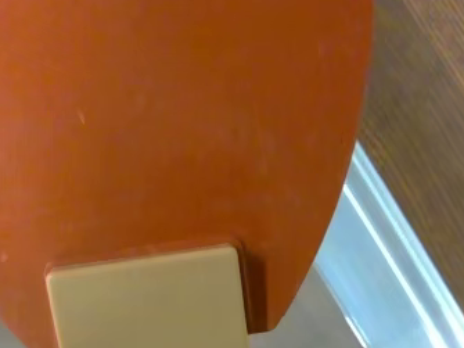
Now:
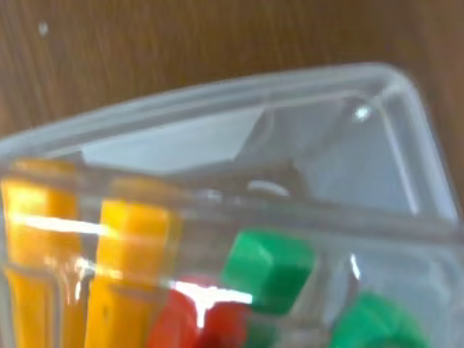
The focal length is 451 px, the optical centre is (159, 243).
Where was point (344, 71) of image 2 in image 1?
out of view
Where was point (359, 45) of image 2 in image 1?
out of view
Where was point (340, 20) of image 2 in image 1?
out of view
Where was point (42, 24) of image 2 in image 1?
out of view
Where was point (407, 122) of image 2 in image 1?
out of view
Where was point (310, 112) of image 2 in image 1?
out of view
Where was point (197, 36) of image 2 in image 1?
out of view
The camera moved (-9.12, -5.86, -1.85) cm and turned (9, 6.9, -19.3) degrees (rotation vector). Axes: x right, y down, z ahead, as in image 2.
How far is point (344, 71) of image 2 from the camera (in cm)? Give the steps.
In image 1: out of view, so can't triangulate
Estimated depth ≈ 29.1 cm
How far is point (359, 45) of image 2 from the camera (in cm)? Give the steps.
In image 1: out of view, so can't triangulate
Estimated depth ≈ 29.4 cm
